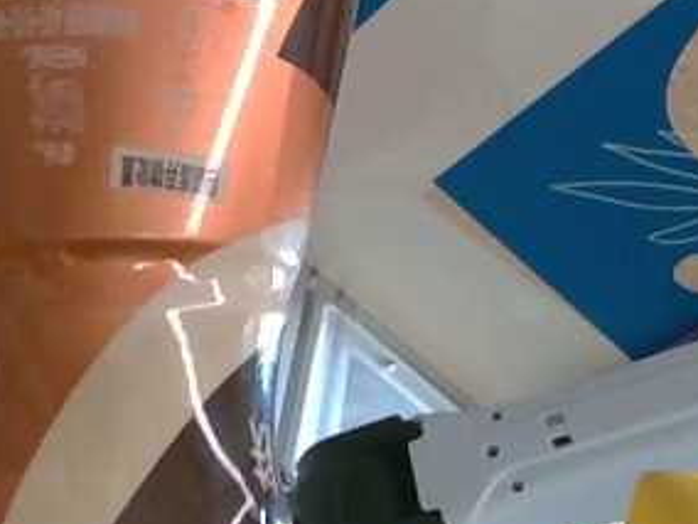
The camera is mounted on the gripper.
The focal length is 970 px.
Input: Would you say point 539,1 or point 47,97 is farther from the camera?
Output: point 539,1
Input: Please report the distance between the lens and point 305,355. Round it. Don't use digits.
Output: seventy-two centimetres
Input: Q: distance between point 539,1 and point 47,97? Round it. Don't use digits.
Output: sixty-one centimetres
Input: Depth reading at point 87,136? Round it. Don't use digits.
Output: eight centimetres
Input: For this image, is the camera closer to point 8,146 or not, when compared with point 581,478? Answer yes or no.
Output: yes
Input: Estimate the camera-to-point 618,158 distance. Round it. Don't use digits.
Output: seventy-one centimetres
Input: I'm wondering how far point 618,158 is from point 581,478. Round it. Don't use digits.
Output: thirty-four centimetres
